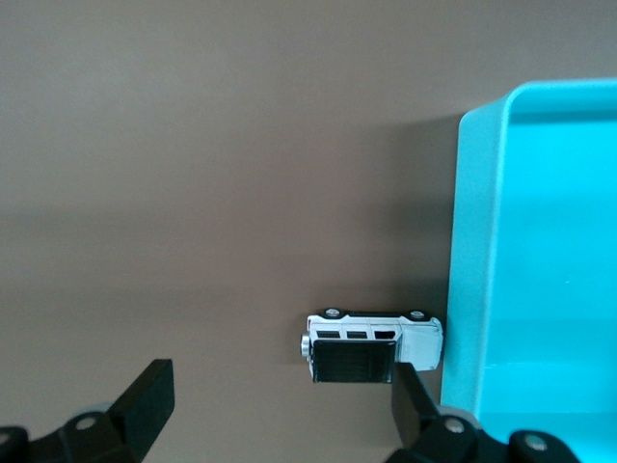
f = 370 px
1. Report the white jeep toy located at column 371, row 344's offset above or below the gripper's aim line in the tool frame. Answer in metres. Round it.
down by 0.05
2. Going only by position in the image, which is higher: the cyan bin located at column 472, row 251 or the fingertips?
the cyan bin located at column 472, row 251
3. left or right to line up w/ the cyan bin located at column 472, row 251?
right
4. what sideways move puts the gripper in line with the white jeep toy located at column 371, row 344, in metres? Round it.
right by 0.06
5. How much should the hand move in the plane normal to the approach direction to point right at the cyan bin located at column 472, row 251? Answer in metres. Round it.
right by 0.13, up by 0.03
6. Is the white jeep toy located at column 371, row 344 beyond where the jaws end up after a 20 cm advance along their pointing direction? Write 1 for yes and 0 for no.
0
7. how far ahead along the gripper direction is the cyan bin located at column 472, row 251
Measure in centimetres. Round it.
11
